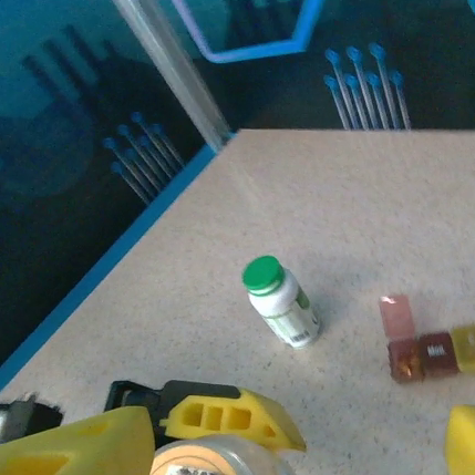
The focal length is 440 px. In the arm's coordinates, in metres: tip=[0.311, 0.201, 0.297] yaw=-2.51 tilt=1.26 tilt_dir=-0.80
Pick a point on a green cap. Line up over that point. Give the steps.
Green cap: at (264, 276)
Going straight down, the gripper lands: below the image
Offset right in the image ≈ -0.108 m
Offset up in the image ≈ 0.237 m
Image right, in the arm's axes = (cos(yaw), sin(yaw)) = (cos(-2.51), sin(-2.51)) = (-0.807, -0.590)
Image up, in the arm's axes = (-sin(yaw), cos(yaw)) = (0.590, -0.807)
Move = offset right × image right + offset up × image up = -0.108 × (-0.807, -0.590) + 0.237 × (0.590, -0.807) = (0.227, -0.128) m
Target = tip + move = (0.311, 0.201) + (0.227, -0.128) = (0.538, 0.073) m
Distance to move = √(0.227² + (-0.128)²) = 0.261 m
Lined up before moving (within 0.02 m)? 0.261 ≥ 0.02, so no
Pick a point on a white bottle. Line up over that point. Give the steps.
White bottle: at (276, 295)
Going straight down, the gripper lands: below the image
Offset right in the image ≈ -0.104 m
Offset up in the image ≈ 0.227 m
Image right, in the arm's axes = (cos(yaw), sin(yaw)) = (cos(-2.51), sin(-2.51)) = (-0.807, -0.590)
Image up, in the arm's axes = (-sin(yaw), cos(yaw)) = (0.590, -0.807)
Move = offset right × image right + offset up × image up = -0.104 × (-0.807, -0.590) + 0.227 × (0.590, -0.807) = (0.218, -0.122) m
Target = tip + move = (0.311, 0.201) + (0.218, -0.122) = (0.529, 0.079) m
Distance to move = √(0.218² + (-0.122)²) = 0.250 m
Lined up before moving (within 0.02 m)? 0.250 ≥ 0.02, so no
